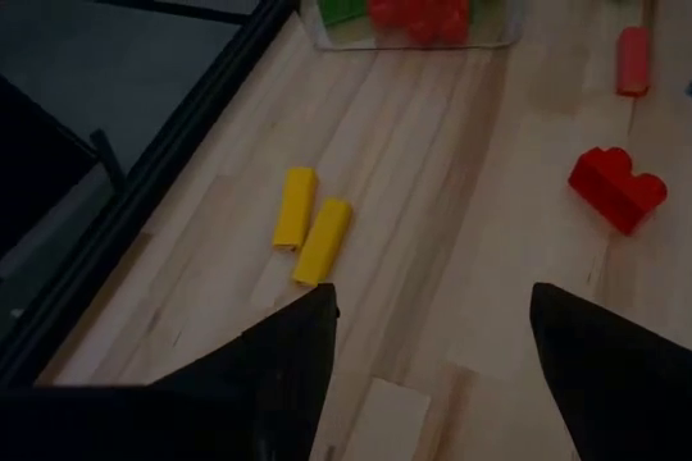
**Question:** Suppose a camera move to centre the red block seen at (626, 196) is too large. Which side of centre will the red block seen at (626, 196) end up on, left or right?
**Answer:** left

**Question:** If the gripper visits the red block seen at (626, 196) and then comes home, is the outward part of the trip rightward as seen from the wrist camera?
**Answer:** yes

